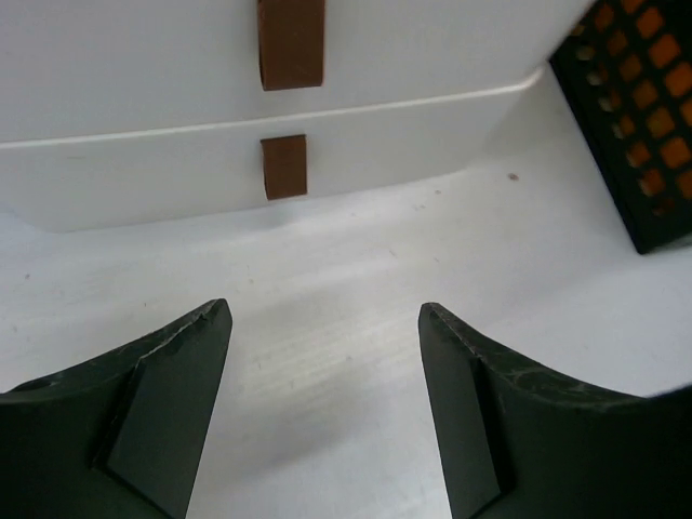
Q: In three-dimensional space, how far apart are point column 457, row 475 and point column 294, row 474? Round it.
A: 12 centimeters.
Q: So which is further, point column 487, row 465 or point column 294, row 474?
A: Point column 294, row 474.
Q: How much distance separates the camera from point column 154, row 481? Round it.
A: 9 centimeters.
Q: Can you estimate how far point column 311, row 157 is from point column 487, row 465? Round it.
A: 16 centimeters.
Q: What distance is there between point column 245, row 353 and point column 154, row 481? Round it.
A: 12 centimeters.
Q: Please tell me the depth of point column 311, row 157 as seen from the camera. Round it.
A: 21 centimeters.
